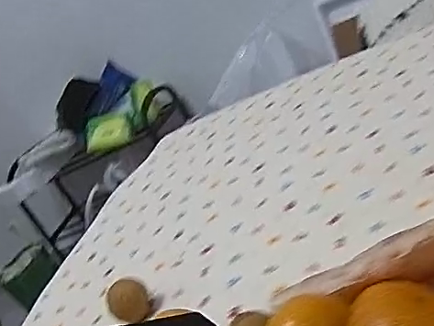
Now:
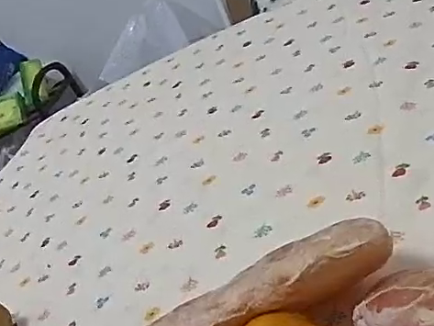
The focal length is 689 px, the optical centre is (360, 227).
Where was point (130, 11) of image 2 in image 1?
[240, 39]
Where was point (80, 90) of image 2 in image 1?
[188, 111]
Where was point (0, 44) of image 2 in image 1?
[111, 66]
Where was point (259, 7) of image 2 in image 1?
[368, 40]
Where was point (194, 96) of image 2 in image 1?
[315, 117]
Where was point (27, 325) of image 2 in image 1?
[163, 300]
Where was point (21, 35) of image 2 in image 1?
[132, 56]
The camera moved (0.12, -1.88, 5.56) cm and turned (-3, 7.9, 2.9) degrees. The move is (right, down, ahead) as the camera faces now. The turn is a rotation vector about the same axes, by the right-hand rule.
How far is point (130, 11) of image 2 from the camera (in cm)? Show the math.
Match in image 1: (240, 39)
Lens distortion: too large to triangulate
Depth by eye ≈ 171.2 cm
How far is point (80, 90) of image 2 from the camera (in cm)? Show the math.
Match in image 1: (188, 111)
Lens distortion: too large to triangulate
Depth by eye ≈ 181.9 cm
